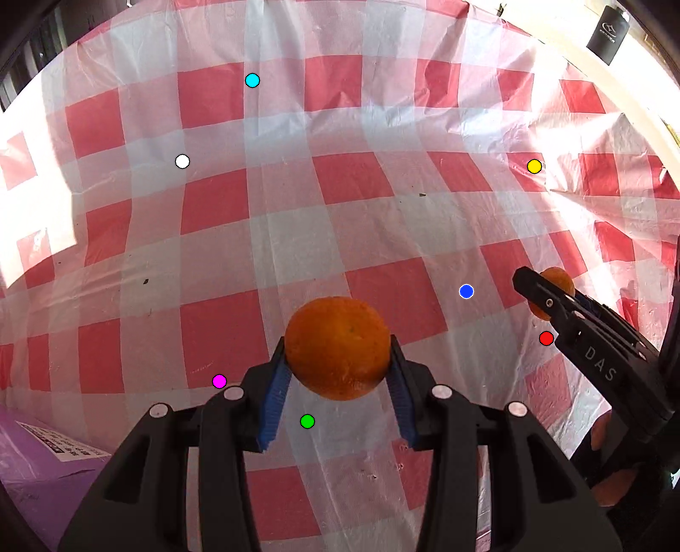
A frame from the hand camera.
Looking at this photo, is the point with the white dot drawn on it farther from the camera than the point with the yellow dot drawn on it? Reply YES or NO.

NO

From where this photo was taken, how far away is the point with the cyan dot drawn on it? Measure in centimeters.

15.8 centimetres

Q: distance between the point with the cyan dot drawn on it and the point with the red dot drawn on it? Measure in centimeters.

32.3 centimetres

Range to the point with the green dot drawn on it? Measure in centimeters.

13.4 centimetres

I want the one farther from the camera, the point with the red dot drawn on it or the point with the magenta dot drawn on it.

the point with the red dot drawn on it

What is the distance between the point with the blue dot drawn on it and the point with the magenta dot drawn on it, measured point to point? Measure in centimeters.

17.6 centimetres

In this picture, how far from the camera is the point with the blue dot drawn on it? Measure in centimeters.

17.4 centimetres

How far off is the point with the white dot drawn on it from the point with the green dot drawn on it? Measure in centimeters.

23.0 centimetres

